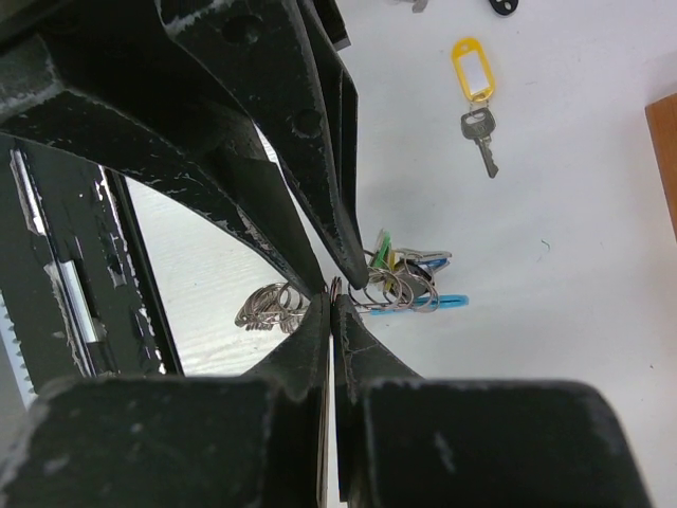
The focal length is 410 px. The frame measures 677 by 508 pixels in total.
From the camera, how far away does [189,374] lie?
1.113 ft

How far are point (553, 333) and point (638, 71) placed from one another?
206mm

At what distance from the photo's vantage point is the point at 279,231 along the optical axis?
142 mm

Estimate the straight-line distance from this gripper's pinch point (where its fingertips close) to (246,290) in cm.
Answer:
19.6

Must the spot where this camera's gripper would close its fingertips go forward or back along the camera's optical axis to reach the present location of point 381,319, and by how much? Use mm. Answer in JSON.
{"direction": "forward", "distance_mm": 177}

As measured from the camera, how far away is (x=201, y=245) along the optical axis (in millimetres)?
332

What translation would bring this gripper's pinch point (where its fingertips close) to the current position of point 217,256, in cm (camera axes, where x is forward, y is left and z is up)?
(18.2, 9.5, 1.6)

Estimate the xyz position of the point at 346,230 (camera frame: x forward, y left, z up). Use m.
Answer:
(0.140, -0.003, 0.008)

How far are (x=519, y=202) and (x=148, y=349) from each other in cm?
31.8

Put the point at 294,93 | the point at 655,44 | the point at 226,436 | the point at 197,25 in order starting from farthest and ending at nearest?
the point at 655,44
the point at 294,93
the point at 197,25
the point at 226,436

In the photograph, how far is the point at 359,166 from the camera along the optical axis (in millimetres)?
320

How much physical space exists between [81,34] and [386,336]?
284 mm

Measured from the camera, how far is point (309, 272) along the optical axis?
158 millimetres

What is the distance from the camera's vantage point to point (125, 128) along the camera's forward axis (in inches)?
3.51

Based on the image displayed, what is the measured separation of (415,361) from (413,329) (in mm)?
26

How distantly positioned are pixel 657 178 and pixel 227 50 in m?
0.350

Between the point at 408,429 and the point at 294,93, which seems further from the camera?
the point at 294,93

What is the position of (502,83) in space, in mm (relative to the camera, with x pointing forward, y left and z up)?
(310, -124, 130)

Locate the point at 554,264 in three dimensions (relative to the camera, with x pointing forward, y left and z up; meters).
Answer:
(0.316, -0.167, -0.007)

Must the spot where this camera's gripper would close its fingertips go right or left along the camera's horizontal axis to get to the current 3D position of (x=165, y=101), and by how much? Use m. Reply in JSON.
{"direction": "left", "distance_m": 0.041}

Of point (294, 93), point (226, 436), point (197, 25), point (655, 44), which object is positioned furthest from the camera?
point (655, 44)

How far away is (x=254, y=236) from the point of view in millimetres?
133

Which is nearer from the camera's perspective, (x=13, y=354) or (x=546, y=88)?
(x=546, y=88)

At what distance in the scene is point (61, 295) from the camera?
0.335m

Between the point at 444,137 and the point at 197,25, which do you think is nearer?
the point at 197,25

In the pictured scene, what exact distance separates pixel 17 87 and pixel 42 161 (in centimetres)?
31.7

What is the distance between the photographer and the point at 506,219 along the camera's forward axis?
1.037 ft
